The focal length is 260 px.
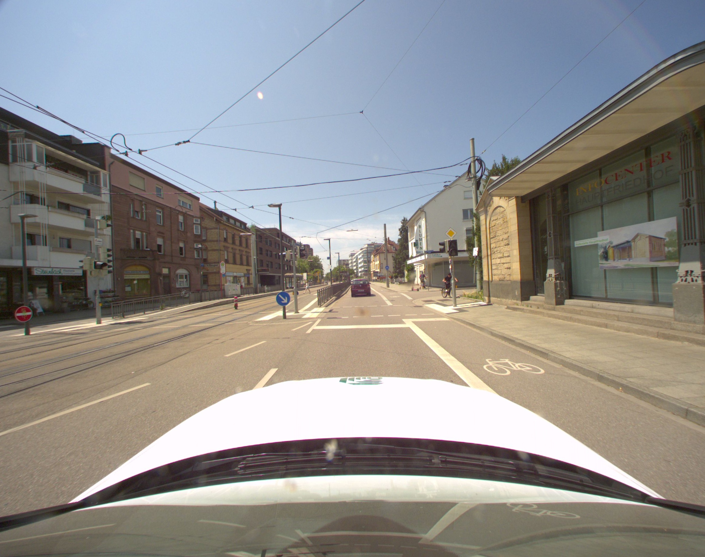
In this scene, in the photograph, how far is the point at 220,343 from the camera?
687cm

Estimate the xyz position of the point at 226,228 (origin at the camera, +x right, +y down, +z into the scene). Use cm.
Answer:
(-2353, -864, 4725)

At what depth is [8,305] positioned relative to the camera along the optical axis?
17.4m

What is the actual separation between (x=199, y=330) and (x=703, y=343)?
1257 centimetres

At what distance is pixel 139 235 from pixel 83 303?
30.4ft

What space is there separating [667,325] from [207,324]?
1349cm

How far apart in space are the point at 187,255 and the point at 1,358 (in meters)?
32.9

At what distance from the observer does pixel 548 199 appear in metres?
8.31

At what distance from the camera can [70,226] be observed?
64.7 feet

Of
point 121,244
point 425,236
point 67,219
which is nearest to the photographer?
point 67,219

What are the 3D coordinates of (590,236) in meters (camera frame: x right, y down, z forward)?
(6.70, -1.15, 7.60)

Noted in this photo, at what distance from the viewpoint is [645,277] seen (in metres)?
6.22

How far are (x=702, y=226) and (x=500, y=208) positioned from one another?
21.3 feet

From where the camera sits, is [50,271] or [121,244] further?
[121,244]

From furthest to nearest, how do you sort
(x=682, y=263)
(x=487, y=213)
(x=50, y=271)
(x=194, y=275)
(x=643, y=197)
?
(x=194, y=275)
(x=50, y=271)
(x=487, y=213)
(x=643, y=197)
(x=682, y=263)

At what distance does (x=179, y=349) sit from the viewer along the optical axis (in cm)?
650

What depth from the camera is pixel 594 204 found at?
7.19 m

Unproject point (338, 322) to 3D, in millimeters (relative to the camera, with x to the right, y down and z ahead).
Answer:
(-660, 1587, 9271)

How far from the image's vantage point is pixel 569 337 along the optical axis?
5642mm

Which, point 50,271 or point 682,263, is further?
point 50,271

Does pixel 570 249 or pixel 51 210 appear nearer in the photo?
pixel 570 249

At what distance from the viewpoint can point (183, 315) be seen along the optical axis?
50.3 feet

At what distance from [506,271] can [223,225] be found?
4712 cm
